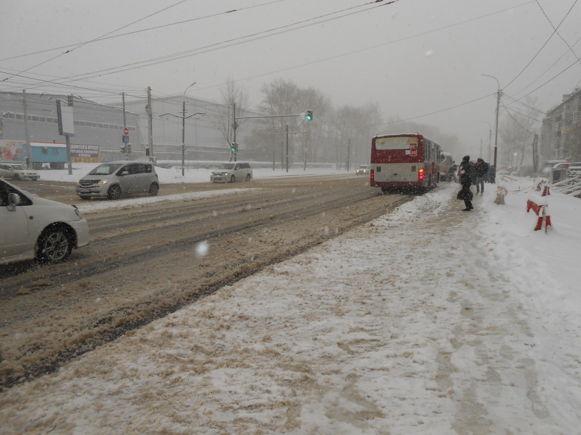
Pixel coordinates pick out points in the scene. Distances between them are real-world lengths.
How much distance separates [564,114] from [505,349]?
89.4 m

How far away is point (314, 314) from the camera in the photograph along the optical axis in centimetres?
427

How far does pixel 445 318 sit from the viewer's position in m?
4.11

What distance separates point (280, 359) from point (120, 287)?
2968 millimetres

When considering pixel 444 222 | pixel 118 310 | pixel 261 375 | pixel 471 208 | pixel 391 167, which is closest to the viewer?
pixel 261 375

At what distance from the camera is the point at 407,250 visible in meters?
7.33

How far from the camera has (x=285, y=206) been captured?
47.9 ft

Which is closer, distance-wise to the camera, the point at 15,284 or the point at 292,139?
the point at 15,284

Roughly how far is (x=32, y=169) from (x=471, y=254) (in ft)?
142

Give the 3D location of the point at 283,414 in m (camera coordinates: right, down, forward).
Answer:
(-0.04, 1.36, 2.55)

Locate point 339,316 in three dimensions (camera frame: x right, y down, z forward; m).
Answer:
(0.56, 1.13, 4.23)

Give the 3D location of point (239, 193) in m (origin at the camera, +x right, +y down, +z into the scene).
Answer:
(-2.83, -1.35, 20.66)

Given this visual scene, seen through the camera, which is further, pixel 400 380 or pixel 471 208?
pixel 471 208

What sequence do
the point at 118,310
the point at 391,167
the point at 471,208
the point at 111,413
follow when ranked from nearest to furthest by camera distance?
the point at 111,413 → the point at 118,310 → the point at 471,208 → the point at 391,167

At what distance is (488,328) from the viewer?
387 cm

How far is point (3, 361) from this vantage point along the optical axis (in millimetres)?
3191

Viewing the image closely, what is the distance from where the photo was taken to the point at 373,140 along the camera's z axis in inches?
741

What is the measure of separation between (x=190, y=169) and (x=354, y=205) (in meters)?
41.2

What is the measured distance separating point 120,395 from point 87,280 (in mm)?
3277

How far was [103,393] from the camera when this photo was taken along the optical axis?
2.77m

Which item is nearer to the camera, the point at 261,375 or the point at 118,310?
the point at 261,375

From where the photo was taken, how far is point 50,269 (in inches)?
234

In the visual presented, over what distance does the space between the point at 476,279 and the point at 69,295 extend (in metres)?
5.68
